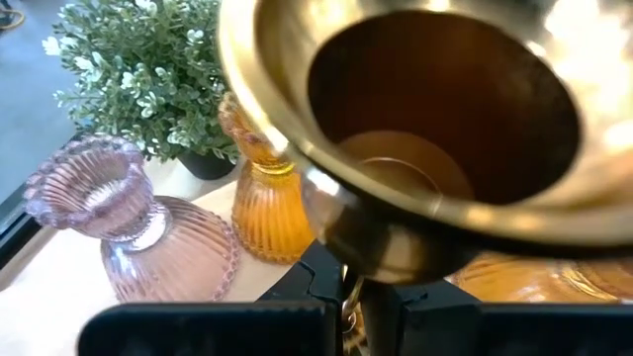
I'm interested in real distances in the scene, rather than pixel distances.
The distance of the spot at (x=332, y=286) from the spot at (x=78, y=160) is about 10.8 cm.
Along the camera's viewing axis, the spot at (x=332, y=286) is 6.4 cm out.
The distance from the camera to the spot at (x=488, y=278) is 15.2 cm.
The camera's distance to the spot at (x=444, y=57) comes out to 7.8 cm.
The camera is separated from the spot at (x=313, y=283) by 6.5 cm.
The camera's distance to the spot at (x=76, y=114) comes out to 27.4 cm.
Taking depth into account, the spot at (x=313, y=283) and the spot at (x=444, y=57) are 6.2 cm apart.
